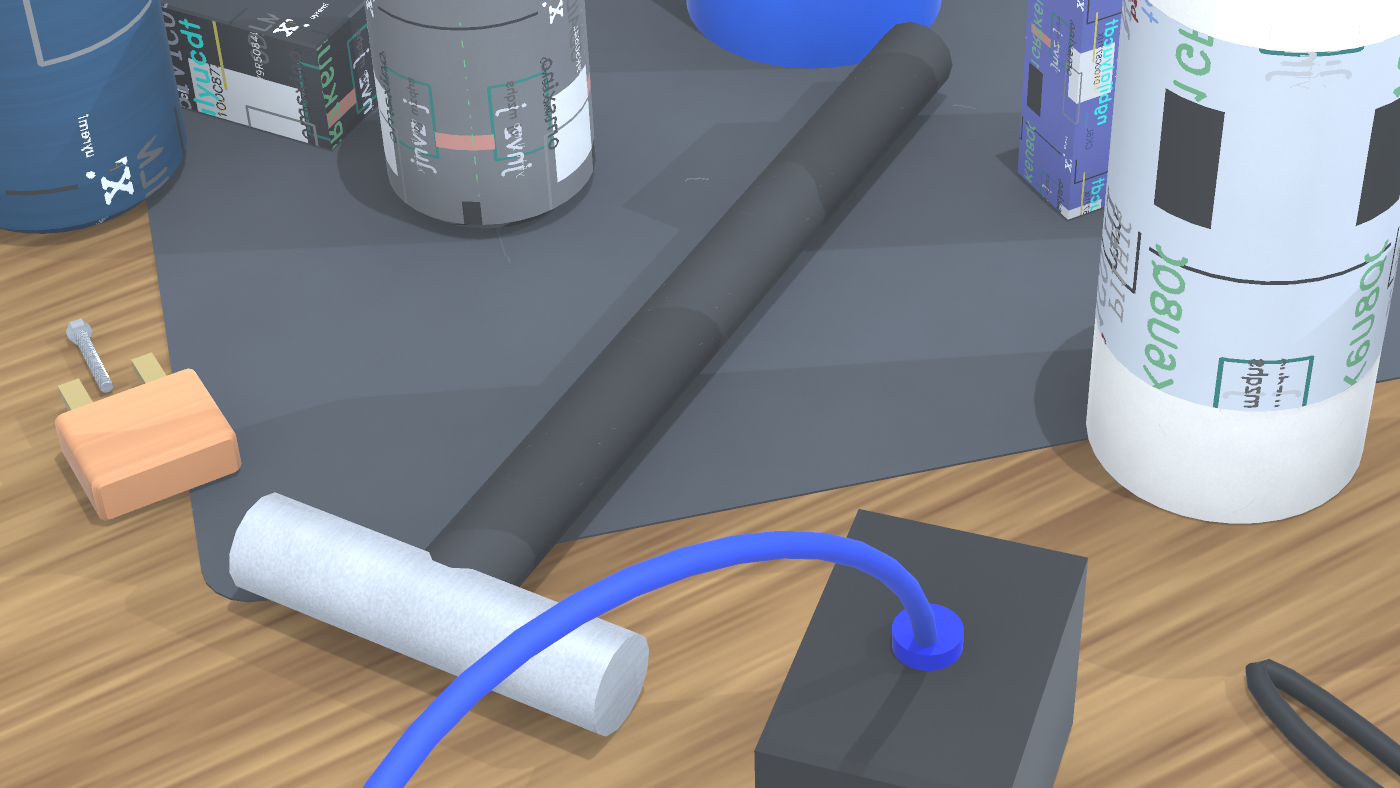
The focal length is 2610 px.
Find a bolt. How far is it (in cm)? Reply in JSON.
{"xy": [91, 356], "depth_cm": 75.8}
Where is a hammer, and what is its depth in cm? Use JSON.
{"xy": [588, 432], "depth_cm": 69.6}
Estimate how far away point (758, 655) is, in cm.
66.7
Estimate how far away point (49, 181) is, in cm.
79.0
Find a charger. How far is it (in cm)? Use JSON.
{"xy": [145, 439], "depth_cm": 71.2}
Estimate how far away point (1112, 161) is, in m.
0.66
